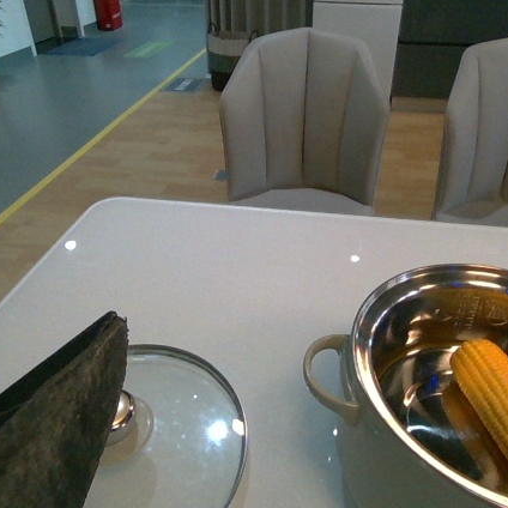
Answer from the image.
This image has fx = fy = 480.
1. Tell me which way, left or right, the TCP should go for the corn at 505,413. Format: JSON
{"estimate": "right"}
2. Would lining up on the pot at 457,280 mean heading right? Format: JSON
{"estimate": true}
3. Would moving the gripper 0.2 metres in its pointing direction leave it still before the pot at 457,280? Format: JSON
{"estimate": true}
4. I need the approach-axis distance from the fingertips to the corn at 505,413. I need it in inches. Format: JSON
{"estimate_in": 7.3}
